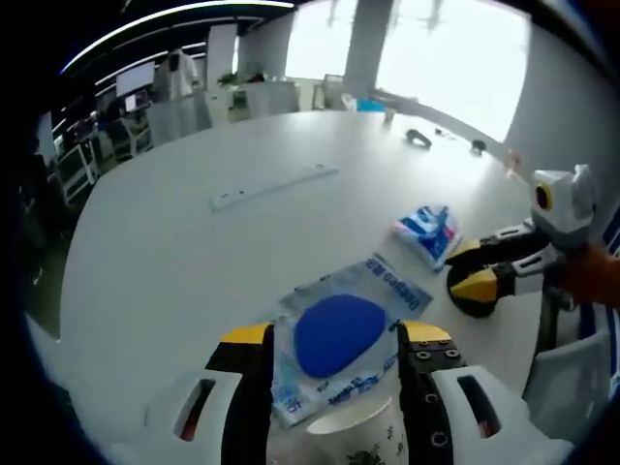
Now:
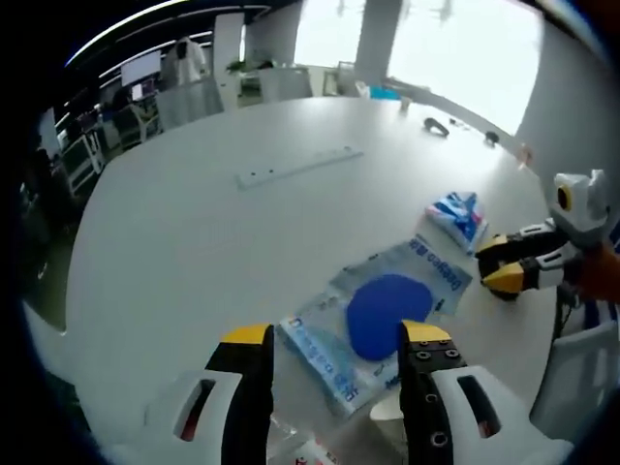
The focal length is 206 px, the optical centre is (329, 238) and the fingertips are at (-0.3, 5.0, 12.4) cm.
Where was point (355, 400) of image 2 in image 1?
[297, 412]
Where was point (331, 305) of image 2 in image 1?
[281, 324]
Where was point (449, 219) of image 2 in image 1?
[414, 236]
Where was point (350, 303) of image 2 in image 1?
[298, 322]
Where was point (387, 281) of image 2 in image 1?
[338, 301]
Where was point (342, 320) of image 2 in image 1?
[290, 338]
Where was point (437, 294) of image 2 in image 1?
[392, 315]
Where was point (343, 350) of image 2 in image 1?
[290, 366]
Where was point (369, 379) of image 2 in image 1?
[312, 394]
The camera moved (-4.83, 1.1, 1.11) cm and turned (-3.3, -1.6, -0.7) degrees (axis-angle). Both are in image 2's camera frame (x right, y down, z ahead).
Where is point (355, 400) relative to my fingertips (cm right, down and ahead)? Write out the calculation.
Same point in image 1: (297, 412)
Lens distortion: too large to triangulate
Estimated depth ≈ 13.5 cm
Right of the camera ≈ 2.2 cm
Down from the camera ≈ 13.8 cm
From the fingertips = (right, down, depth) - fingertips = (2.2, 13.8, 13.5) - (-0.3, 5.0, 12.4) = (2.5, 8.8, 1.1) cm
Between the fingers? no
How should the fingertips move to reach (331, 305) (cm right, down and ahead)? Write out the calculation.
Same point in image 1: (281, 324)
Lens distortion: too large to triangulate
Estimated depth ≈ 19.3 cm
Right of the camera ≈ 0.3 cm
Down from the camera ≈ 6.5 cm
From the fingertips = (right, down, depth) - fingertips = (0.3, 6.5, 19.3) - (-0.3, 5.0, 12.4) = (0.6, 1.5, 6.9) cm
Between the fingers? no
